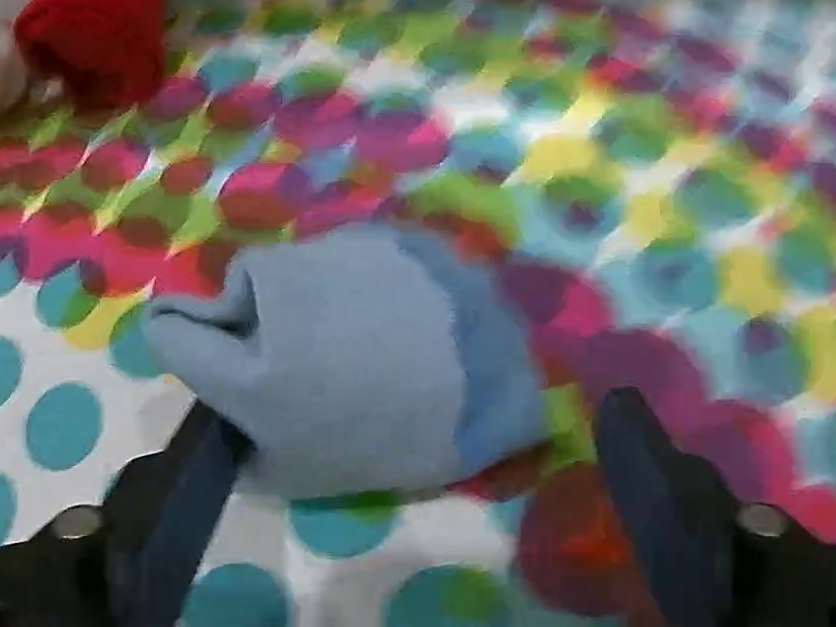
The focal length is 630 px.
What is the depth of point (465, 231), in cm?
17.2
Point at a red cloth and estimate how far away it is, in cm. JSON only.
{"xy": [88, 29], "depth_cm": 18.8}
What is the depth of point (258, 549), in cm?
12.1
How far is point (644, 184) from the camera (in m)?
0.179
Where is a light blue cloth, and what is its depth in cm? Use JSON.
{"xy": [364, 354], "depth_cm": 10.8}
